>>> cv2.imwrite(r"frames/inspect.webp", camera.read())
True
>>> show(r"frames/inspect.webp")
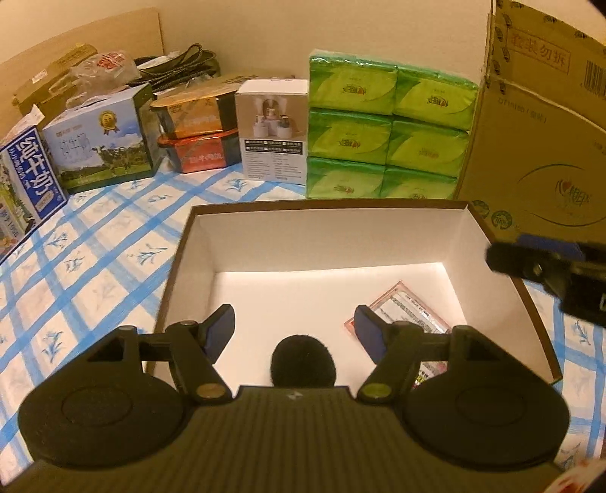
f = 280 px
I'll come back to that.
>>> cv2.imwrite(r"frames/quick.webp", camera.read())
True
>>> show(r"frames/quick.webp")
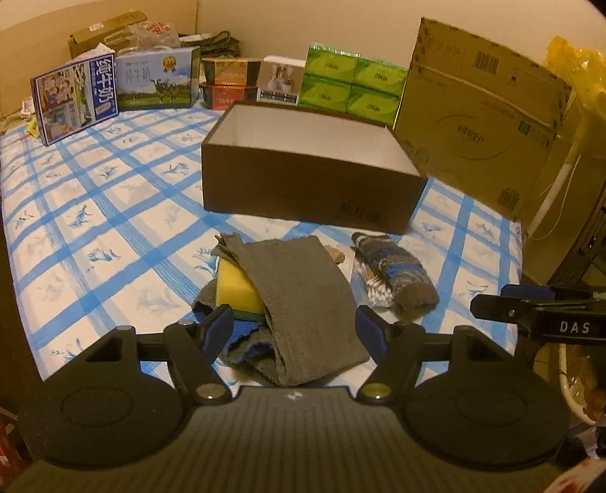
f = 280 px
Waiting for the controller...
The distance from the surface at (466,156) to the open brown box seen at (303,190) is 46 centimetres.
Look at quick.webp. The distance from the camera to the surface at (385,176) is 39 centimetres.
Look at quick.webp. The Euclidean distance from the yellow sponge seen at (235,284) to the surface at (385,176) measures 27 centimetres.
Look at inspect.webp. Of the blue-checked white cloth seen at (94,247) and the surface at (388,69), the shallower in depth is the surface at (388,69).
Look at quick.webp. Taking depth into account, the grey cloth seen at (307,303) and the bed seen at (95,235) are 34 centimetres apart.
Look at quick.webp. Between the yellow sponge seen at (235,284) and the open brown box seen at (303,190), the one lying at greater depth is the open brown box.
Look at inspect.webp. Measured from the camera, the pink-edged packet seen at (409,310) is 33 centimetres away.
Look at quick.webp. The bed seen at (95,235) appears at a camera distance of 36 centimetres.
